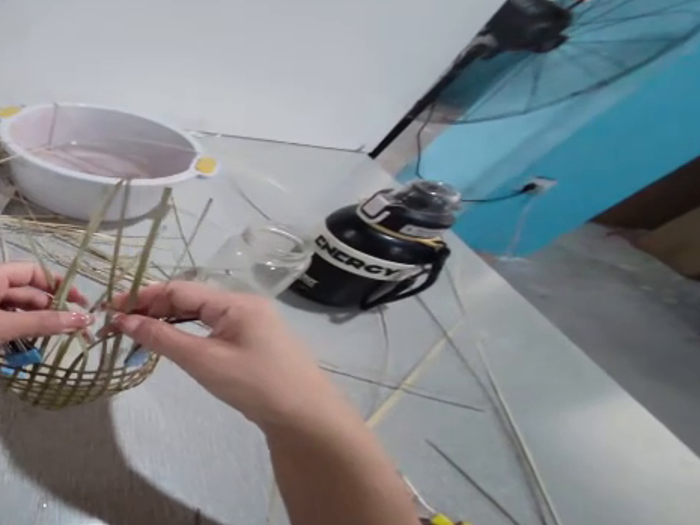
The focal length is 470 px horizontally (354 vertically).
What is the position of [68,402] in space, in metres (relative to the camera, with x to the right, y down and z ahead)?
(-0.161, 0.128, 0.288)

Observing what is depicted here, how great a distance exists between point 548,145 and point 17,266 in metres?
2.677

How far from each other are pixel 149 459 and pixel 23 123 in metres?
0.591

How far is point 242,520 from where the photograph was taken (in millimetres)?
374

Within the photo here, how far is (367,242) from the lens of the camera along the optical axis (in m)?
0.606

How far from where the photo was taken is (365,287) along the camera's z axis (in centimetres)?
66.9

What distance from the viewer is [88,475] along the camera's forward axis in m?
0.322

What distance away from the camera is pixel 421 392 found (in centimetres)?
61.9

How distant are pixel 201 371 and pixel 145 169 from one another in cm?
56.0

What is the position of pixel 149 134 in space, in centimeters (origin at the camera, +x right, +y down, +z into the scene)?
(-23.2, -23.9, 65.0)

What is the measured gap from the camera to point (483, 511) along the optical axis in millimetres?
532

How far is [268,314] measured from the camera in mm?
266

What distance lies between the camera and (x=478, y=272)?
920mm

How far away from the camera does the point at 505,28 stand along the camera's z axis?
2.056 metres

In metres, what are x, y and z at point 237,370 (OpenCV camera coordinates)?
(-0.044, 0.069, 0.246)
